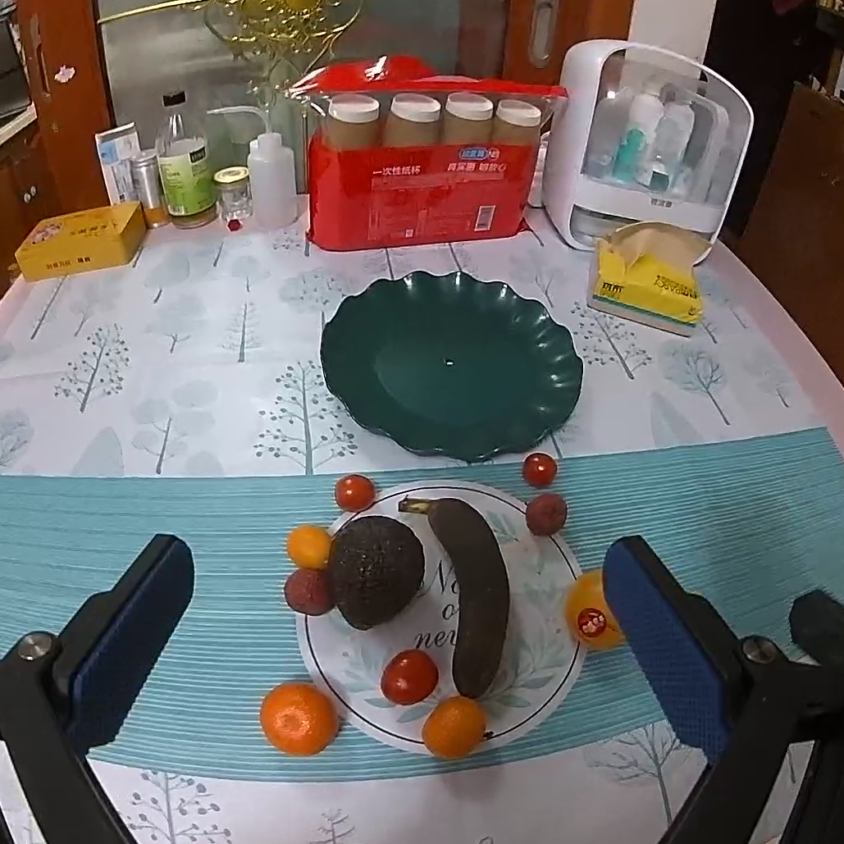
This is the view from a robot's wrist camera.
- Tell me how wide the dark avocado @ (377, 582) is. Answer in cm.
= 6.6
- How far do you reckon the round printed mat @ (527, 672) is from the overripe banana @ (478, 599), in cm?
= 6.5
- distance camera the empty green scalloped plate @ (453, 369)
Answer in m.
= 0.463
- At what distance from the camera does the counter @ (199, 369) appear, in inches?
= 18.1
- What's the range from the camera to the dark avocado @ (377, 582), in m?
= 0.281
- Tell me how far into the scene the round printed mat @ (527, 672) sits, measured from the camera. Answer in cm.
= 28.8
